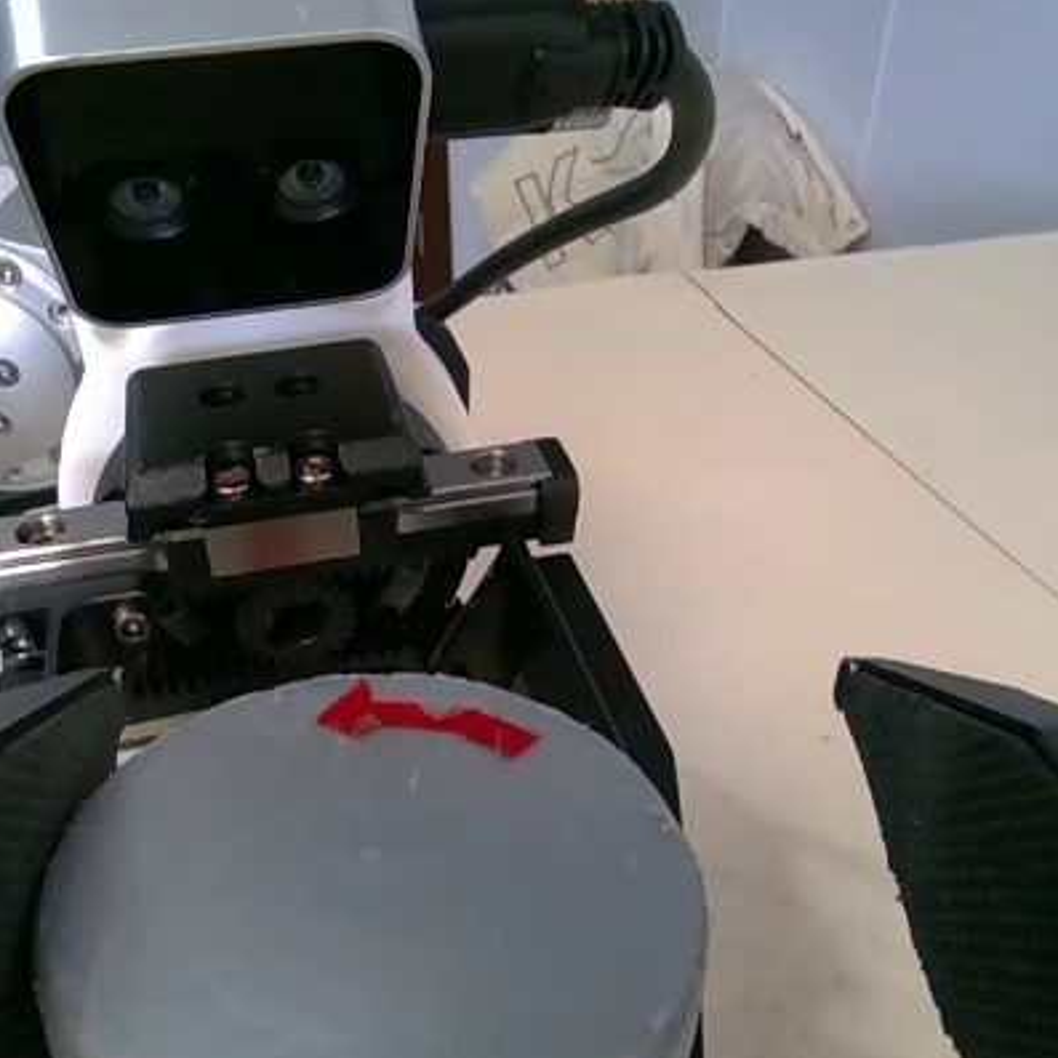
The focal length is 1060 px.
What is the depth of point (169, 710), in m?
0.145
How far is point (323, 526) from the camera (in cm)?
13.1
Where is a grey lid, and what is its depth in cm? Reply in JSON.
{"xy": [374, 987], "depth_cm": 7.0}
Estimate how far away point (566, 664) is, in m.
0.134
